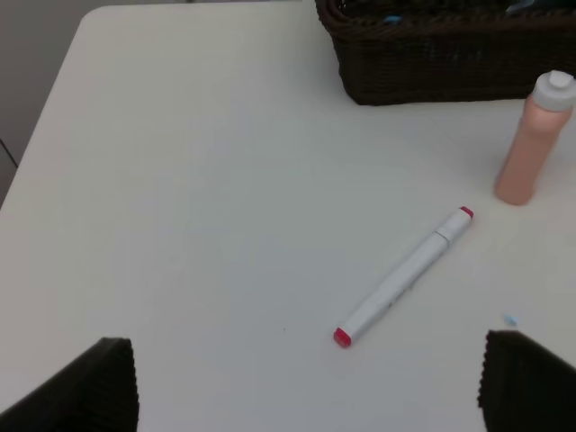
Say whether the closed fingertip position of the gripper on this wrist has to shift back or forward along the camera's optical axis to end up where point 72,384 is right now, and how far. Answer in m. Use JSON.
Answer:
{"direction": "back", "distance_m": 0.027}

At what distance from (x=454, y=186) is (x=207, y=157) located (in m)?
0.226

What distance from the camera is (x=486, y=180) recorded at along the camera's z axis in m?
0.482

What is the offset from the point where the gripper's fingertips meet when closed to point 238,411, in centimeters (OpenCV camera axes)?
(-4.1, 10.2, 25.1)

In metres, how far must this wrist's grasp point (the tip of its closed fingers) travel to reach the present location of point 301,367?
0.278

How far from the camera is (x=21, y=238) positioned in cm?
46.7

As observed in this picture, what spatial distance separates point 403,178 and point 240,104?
0.599 ft

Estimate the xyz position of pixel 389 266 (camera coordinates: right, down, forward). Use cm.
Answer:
(7.7, 3.9, 43.6)

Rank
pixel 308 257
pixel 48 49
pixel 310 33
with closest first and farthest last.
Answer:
pixel 308 257, pixel 310 33, pixel 48 49

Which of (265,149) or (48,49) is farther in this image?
(48,49)

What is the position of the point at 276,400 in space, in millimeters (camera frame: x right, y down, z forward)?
(-11, 125, 378)

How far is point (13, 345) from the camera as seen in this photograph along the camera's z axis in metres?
0.410

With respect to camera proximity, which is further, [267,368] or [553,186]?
[553,186]

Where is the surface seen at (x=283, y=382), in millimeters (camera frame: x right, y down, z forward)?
(-6, 115, 385)

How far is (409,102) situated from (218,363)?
0.307 metres

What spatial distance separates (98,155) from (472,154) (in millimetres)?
347

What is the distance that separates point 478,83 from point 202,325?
330mm

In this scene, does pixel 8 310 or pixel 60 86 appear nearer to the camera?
pixel 8 310

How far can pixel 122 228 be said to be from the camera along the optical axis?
1.539ft

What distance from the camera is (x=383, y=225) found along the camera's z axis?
459 millimetres

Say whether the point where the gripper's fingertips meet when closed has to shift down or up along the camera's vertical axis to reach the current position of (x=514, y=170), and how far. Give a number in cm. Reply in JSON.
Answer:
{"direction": "up", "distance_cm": 6.8}

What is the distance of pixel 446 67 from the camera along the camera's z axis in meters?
0.490

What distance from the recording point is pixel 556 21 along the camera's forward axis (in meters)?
0.441

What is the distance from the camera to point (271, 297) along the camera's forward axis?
0.424 meters

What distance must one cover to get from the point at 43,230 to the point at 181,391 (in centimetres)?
19.4

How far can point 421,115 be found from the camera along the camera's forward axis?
0.531 m

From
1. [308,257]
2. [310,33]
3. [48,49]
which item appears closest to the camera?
[308,257]
